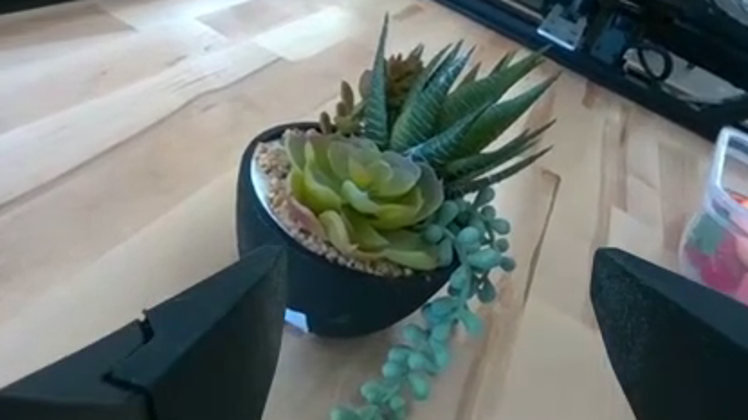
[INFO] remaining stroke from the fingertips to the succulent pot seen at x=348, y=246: 84 millimeters.
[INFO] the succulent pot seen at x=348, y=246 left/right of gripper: Left.
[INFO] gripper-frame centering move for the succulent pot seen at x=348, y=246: 24 millimeters to the left, 38 millimeters down.
